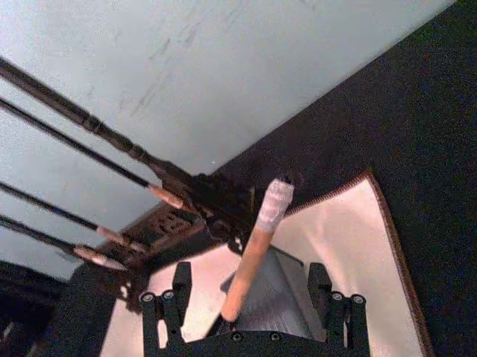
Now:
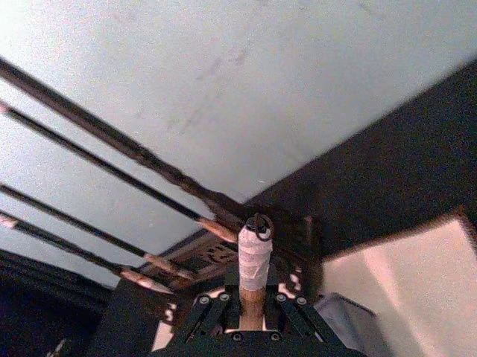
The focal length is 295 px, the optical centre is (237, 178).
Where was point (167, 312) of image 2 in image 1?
[121, 288]
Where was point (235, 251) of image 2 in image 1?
[184, 219]
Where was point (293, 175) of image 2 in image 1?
[242, 154]
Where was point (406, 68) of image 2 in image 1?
[335, 54]
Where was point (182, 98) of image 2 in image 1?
[133, 77]
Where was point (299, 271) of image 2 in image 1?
[242, 233]
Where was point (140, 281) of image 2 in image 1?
[94, 258]
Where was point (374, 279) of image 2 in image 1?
[304, 235]
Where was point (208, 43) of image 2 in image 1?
[156, 23]
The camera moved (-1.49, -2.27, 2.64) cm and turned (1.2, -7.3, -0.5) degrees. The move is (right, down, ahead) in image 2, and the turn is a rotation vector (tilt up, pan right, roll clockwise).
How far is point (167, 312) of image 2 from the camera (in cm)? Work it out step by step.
Same point in image 1: (121, 288)
Lens distortion: small
Without the rotation = (121, 288) rotated by (-1.2, 7.3, 0.5) degrees = (161, 290)
Parallax in y = 290 - 312 = -22 px
Pixels from centre = 290 - 178 = 112 px
Depth = (focal length * move down - pixels from centre * move ahead) / parallax = (295 * (-2.27) - 112 * 2.64) / (-22) = (-669.65 - 295.68) / (-22) = -965.33 / (-22) = 43.9 cm
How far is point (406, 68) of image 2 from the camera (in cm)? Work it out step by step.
Same point in image 1: (335, 54)
Lens distortion: small
Without the rotation = (335, 54) rotated by (-1.2, 7.3, 0.5) degrees = (379, 56)
Parallax in x = 379 - 406 = -27 px
Pixels from centre = 379 - 237 = 142 px
Depth = (focal length * move right - pixels from centre * move ahead) / parallax = (295 * (-1.49) - 142 * 2.64) / (-27) = (-439.55 - 374.88) / (-27) = -814.43 / (-27) = 30.2 cm
